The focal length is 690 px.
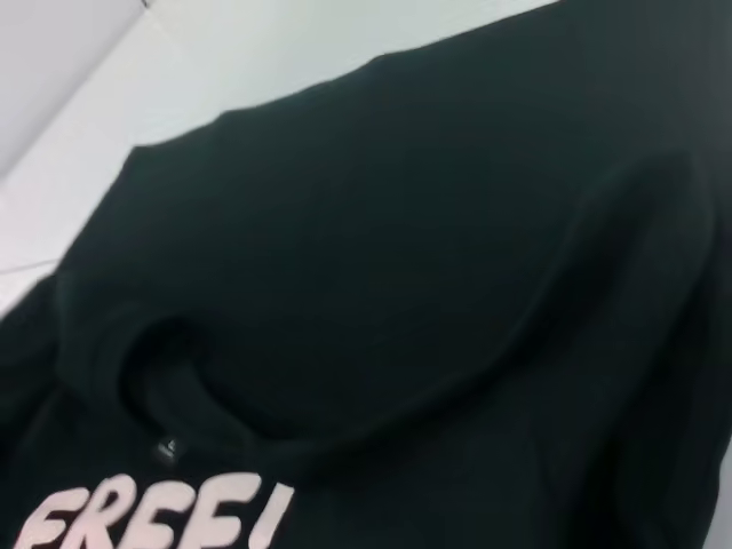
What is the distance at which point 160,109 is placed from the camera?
0.751 metres

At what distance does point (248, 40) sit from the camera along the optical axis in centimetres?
74.9

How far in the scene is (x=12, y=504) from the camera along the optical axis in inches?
15.45

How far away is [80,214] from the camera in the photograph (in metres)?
0.666

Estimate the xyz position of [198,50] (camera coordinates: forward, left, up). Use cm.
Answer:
(81.7, 20.4, 26.4)

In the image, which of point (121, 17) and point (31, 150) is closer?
point (31, 150)

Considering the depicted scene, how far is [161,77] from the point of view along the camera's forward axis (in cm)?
82.5

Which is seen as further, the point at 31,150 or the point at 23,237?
the point at 31,150

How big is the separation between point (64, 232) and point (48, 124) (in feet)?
1.237

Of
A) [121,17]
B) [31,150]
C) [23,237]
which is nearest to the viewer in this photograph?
[23,237]

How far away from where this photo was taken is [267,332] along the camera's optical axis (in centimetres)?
38.3

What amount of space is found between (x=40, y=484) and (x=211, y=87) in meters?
0.446

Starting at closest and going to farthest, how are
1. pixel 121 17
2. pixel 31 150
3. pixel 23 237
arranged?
pixel 23 237
pixel 31 150
pixel 121 17

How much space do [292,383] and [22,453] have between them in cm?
19.0

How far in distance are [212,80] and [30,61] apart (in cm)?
37.9

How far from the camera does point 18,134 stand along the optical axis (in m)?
0.929

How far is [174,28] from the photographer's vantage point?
36.82 inches

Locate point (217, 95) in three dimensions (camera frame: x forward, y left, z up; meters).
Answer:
(0.687, 0.153, 0.179)

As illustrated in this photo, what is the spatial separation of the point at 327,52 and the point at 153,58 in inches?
14.59

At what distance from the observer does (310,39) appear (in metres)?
0.660

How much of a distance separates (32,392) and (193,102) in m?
0.356

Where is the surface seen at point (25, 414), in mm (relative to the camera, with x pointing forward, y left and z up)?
(454, 225, -89)
